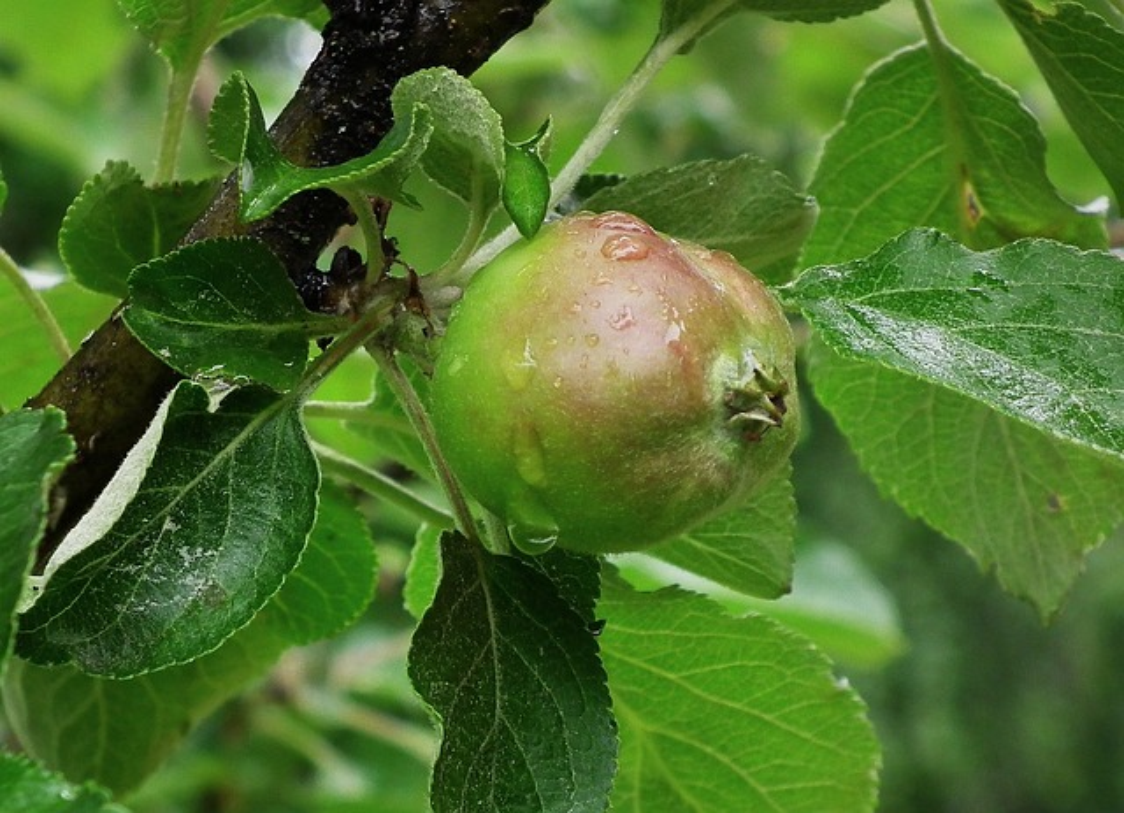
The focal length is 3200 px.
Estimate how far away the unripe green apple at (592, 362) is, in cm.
37.6
